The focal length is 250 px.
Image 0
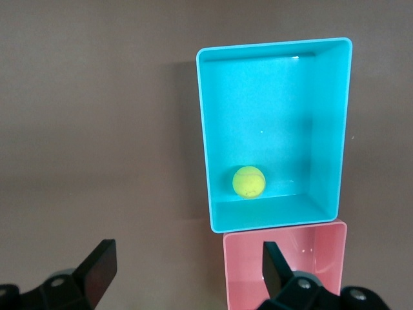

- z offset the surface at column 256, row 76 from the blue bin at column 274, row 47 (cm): 9.1
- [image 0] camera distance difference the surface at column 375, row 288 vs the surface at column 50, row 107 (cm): 16.1
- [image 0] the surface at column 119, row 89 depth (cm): 47.9
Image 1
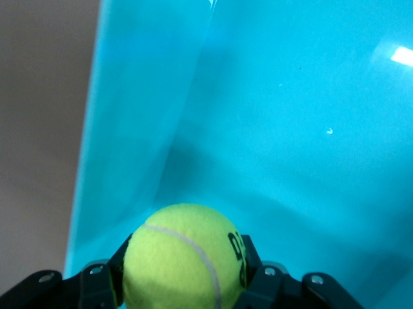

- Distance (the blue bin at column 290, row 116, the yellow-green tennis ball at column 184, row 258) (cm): 12.8
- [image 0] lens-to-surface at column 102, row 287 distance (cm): 13.1
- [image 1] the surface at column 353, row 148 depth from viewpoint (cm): 18.0
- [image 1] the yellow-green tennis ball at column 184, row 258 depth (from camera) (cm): 11.2
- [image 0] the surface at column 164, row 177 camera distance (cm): 53.1
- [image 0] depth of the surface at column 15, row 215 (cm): 53.4
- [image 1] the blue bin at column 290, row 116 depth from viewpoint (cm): 18.5
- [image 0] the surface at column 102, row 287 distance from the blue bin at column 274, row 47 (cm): 39.3
